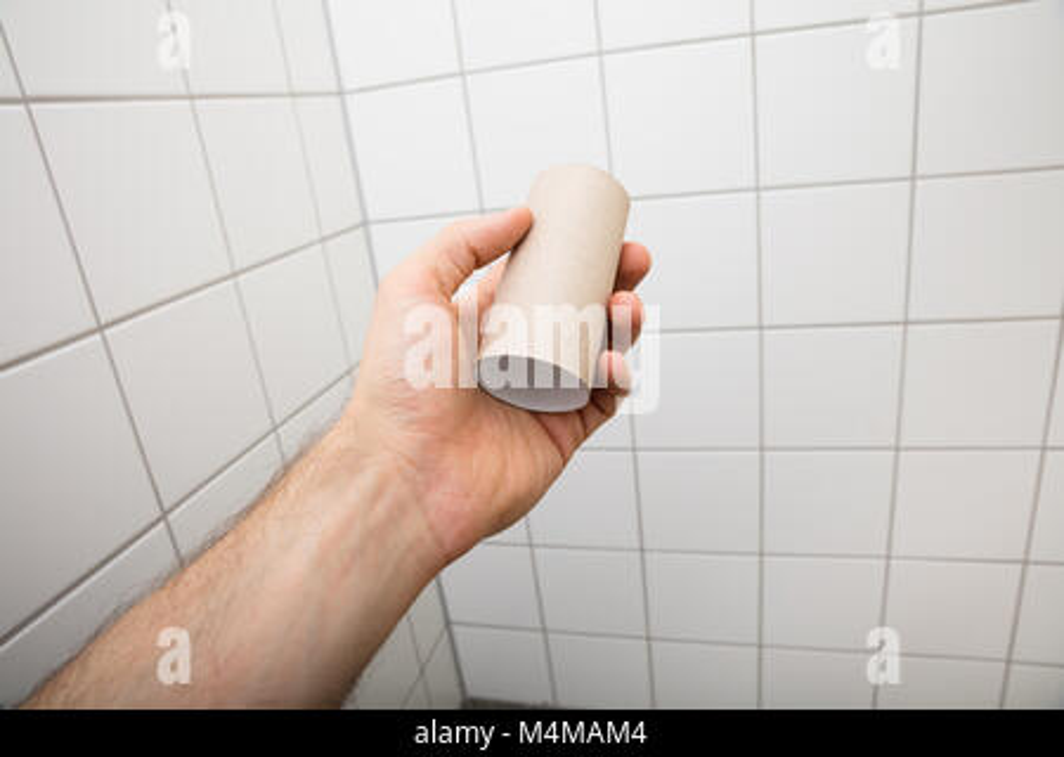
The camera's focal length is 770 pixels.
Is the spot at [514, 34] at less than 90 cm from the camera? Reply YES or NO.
YES.
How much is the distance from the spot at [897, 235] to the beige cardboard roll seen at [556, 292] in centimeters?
Roughly 23.0 cm in a straight line.
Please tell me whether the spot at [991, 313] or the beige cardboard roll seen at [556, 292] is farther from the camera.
The spot at [991, 313], it's more distant.
